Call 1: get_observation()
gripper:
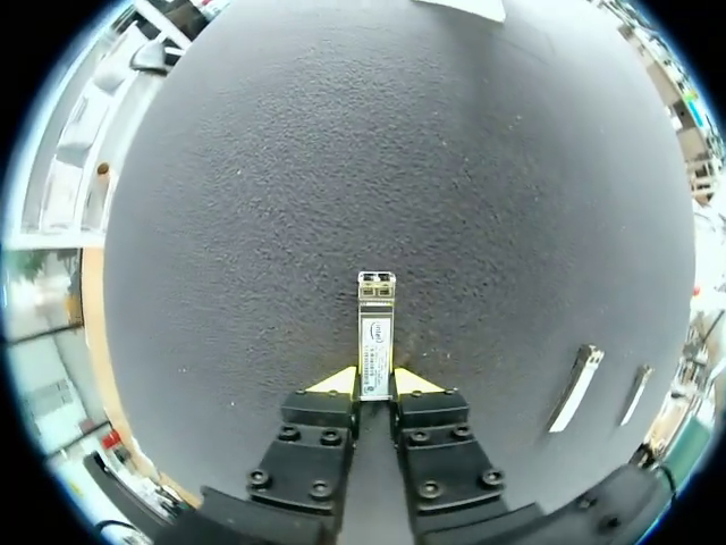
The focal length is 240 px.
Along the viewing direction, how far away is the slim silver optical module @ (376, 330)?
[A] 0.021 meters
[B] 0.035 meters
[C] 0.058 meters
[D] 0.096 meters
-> D
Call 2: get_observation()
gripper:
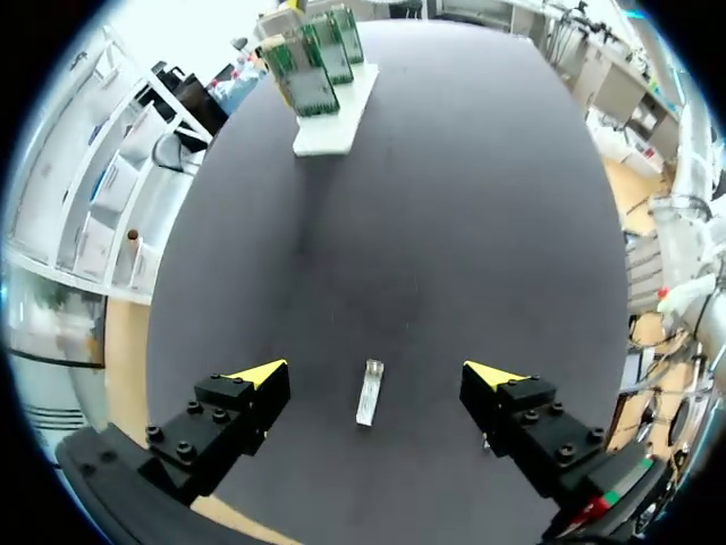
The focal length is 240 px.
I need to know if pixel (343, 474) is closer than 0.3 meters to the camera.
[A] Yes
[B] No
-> A
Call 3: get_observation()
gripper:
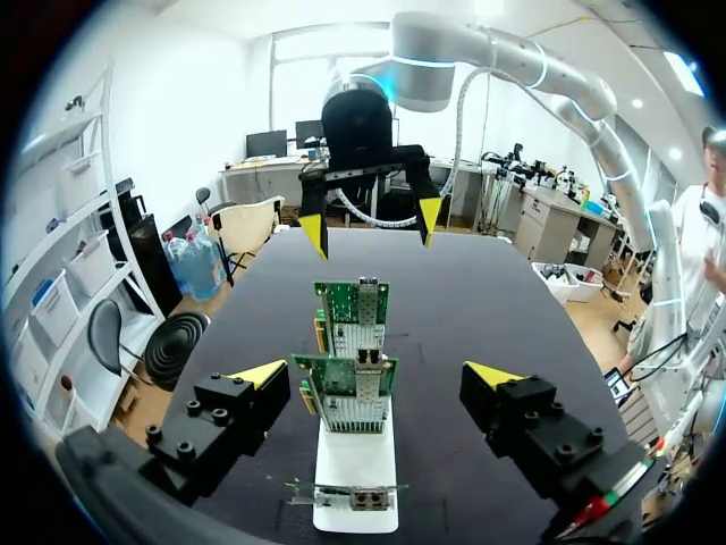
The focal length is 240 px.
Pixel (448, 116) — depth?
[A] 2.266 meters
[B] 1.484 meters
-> A
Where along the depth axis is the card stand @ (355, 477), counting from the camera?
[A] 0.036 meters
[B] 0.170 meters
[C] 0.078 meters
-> B
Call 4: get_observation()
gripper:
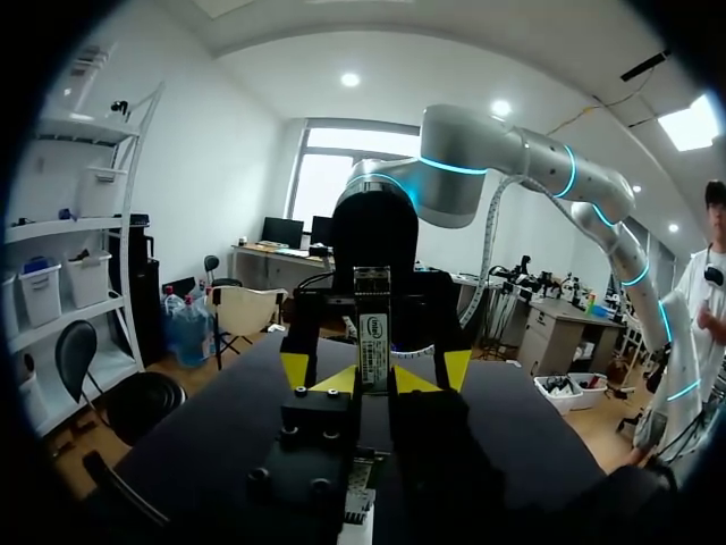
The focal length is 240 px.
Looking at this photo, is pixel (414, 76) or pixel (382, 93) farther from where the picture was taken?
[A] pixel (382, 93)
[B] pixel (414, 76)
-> A
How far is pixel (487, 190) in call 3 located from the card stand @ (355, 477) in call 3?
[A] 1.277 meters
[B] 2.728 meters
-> B
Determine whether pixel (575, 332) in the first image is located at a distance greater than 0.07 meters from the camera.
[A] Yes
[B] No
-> A
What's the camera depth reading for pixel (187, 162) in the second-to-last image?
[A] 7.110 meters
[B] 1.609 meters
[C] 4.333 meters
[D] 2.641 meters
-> B
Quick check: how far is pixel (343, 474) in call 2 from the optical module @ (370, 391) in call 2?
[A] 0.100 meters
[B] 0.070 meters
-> A
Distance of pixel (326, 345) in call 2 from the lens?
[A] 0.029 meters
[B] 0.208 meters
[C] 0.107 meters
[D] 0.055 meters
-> B
